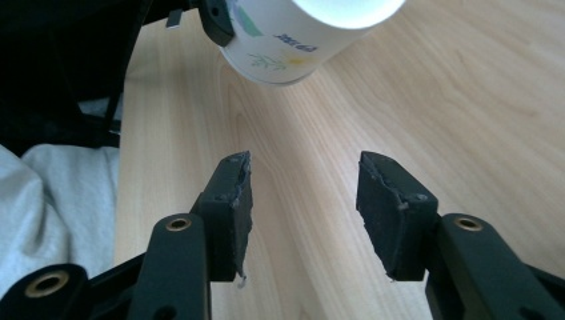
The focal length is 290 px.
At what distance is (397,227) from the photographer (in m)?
0.075

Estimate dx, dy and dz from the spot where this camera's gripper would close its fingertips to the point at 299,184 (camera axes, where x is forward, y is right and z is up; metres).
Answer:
(0.117, 0.005, -0.011)

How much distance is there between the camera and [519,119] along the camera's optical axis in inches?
8.95

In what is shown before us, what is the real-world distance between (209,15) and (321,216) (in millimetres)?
148

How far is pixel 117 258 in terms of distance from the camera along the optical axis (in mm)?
220

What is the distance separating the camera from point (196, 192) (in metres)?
0.243

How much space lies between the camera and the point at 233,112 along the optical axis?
29.2 centimetres

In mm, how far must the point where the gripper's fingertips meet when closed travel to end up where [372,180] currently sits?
30

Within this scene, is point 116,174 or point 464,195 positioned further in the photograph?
point 116,174

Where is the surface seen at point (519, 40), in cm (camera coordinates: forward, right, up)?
(27.8, 23.0, 11.6)

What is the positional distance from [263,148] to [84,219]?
0.546 ft

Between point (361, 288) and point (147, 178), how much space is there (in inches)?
7.91

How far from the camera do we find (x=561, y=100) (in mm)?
231

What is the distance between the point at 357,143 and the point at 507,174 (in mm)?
106

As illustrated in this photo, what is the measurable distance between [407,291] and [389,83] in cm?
18.7

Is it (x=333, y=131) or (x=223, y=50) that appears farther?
(x=333, y=131)

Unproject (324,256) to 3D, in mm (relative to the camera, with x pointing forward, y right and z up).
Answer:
(193, 29, -64)

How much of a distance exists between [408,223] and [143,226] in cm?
21.9

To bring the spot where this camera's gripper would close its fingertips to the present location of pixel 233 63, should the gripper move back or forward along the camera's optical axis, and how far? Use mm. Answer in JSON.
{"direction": "forward", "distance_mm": 32}

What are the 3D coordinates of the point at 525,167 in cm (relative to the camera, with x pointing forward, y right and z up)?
(20.4, 17.4, -0.5)

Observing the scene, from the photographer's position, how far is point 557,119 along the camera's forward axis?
0.221m

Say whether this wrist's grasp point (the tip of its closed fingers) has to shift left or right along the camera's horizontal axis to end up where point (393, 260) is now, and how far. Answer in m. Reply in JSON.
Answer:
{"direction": "right", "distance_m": 0.022}

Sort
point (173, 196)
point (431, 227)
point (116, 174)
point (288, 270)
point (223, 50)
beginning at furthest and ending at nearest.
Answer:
point (116, 174) → point (173, 196) → point (288, 270) → point (223, 50) → point (431, 227)

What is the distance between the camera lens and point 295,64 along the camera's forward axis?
118 millimetres

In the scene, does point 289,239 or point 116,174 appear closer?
point 289,239

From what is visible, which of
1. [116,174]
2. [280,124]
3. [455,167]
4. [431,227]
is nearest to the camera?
[431,227]

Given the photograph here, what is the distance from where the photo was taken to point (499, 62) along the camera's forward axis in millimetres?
267
